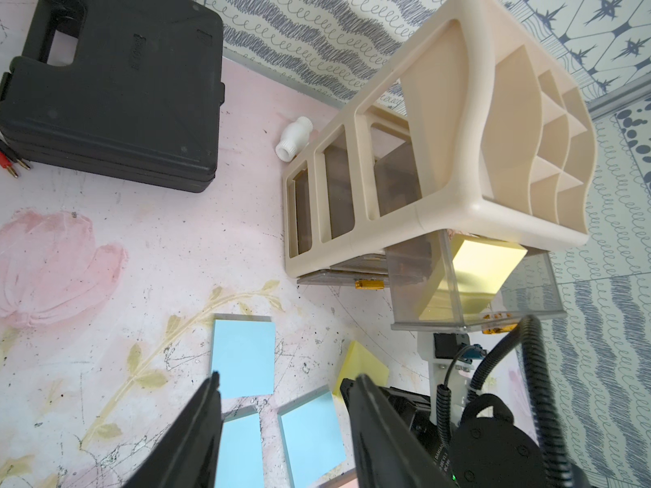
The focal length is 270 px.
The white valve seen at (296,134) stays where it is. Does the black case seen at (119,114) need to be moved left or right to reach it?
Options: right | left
right
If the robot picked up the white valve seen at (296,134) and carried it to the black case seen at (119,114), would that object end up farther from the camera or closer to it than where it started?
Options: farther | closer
closer
